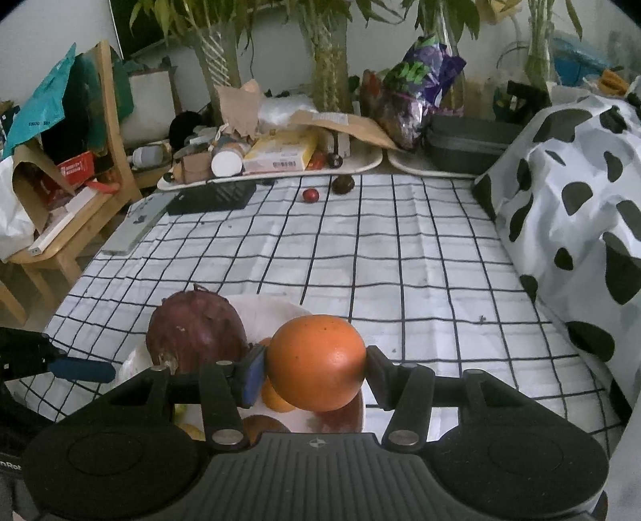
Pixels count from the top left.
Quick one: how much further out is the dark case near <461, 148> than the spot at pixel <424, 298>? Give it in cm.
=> Approximately 9.4 cm
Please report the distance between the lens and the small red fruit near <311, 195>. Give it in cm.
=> Approximately 39.8 cm
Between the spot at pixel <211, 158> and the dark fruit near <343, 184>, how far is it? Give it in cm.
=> Approximately 24.6 cm
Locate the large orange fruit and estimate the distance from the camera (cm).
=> <317, 362>, 11.8 cm
